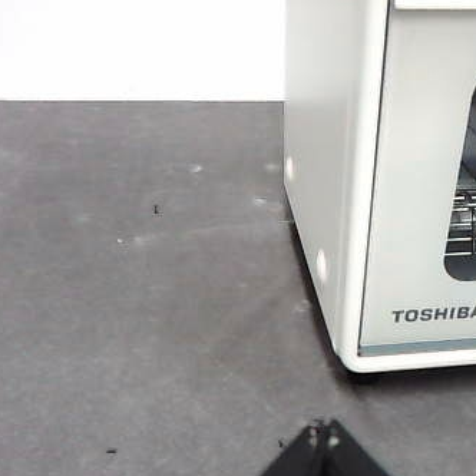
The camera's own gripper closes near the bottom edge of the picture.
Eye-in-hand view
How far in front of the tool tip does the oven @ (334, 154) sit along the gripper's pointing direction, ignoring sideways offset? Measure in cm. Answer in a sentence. Ignoring sideways offset, the oven @ (334, 154) is ahead of the fingertips along the approach axis by 17.0 centimeters.
